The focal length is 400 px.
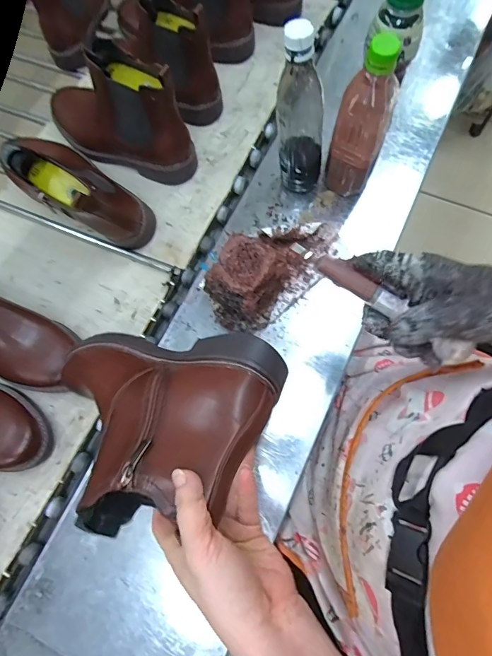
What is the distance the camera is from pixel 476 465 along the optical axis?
28.3cm

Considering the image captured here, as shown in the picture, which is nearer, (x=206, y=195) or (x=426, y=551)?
(x=426, y=551)

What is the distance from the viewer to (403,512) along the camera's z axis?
1.022 ft

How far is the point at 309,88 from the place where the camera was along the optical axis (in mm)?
458

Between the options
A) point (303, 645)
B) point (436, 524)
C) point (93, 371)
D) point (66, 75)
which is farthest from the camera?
point (66, 75)

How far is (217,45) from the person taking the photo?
2.271ft

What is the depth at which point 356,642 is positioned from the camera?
0.369 m

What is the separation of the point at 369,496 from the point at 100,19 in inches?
35.72

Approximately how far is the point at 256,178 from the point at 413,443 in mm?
429

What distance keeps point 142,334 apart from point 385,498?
1.193 ft

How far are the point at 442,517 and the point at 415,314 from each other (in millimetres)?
149

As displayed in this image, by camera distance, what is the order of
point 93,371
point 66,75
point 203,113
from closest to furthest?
1. point 93,371
2. point 203,113
3. point 66,75

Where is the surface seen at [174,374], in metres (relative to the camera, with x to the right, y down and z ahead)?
(-0.064, 0.041, 0.358)

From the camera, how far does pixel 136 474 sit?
297mm

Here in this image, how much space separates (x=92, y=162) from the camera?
64.9cm

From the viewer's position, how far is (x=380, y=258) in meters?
0.348

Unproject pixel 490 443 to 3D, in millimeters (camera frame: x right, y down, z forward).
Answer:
(175, 83, 287)

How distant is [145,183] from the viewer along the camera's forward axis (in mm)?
636

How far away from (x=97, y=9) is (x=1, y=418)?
74.2cm

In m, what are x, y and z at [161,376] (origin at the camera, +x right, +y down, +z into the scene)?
(-0.077, 0.044, 0.364)

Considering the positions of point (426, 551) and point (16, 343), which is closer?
point (426, 551)

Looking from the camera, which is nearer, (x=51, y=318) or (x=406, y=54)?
(x=406, y=54)

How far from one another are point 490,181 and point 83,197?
1558mm
